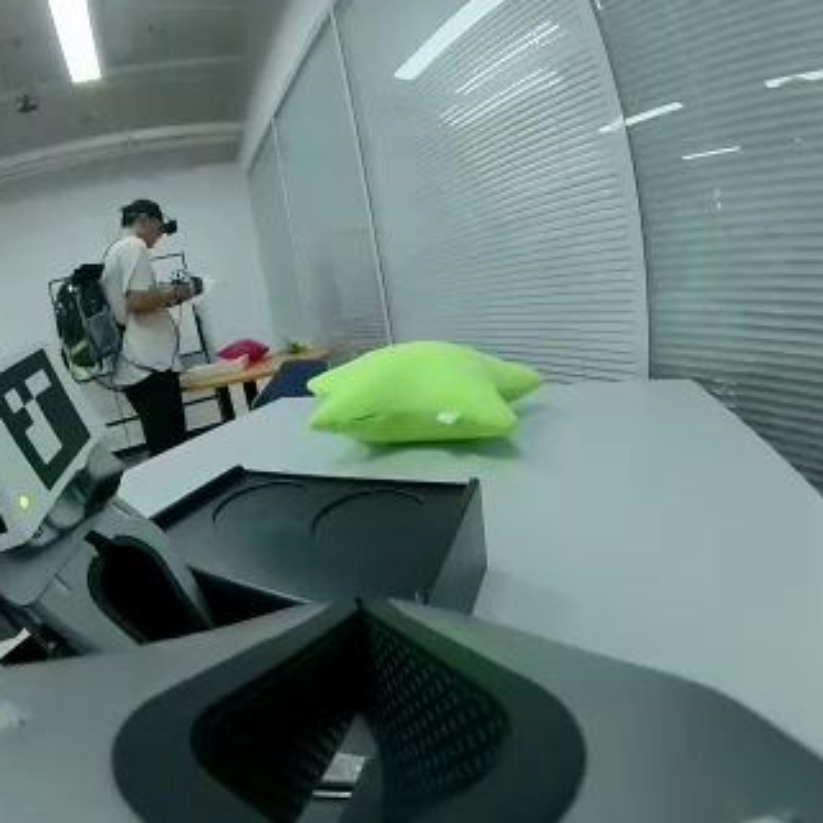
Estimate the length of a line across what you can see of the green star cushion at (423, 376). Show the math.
Actual size ≈ 14.2 cm
Edge pixels: (422, 341), (426, 439)
Size in pixels = √((426 − 422)² + (439 − 341)²) = 98 px
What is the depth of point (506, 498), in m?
0.380
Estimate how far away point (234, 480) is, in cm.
36.5
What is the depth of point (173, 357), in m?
1.750
